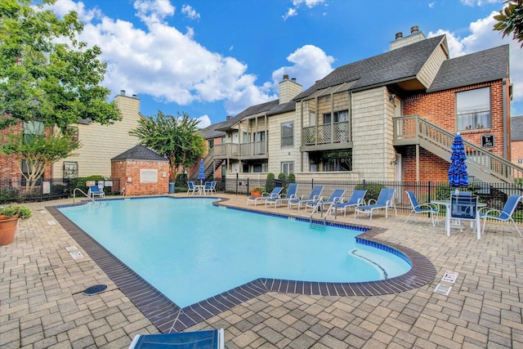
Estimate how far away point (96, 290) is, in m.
3.398
